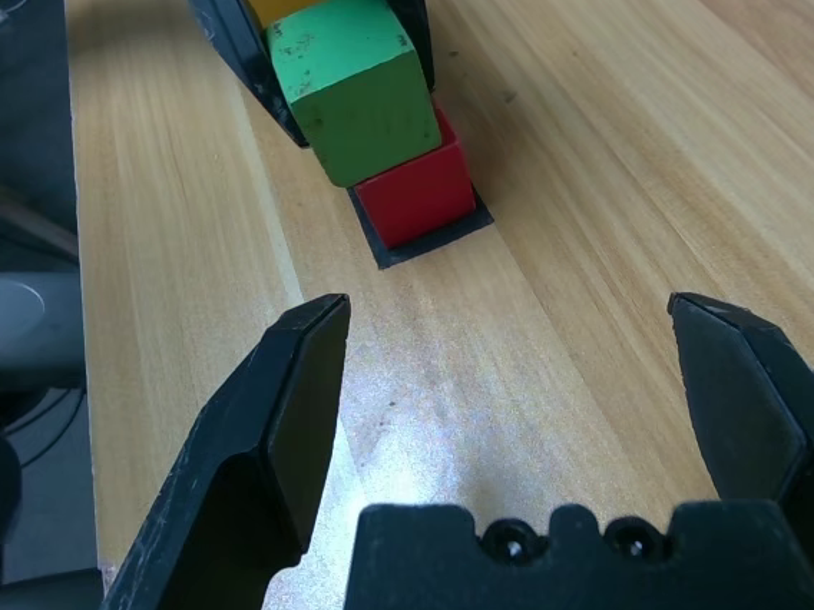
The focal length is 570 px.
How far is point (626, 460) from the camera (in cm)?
16.5
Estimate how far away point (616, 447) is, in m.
0.167
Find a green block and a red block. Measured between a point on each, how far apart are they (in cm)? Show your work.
Green block: at (346, 62), depth ≈ 16.2 cm
Red block: at (424, 192), depth ≈ 20.2 cm
Gap across the image ≈ 3.7 cm
Depth gap = 20.2 - 16.2 = 4.0 cm
Distance = √(gap across the image² + depth gap²) = √(3.7² + 4.0²) = 5.4 cm
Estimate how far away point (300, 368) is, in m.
0.094
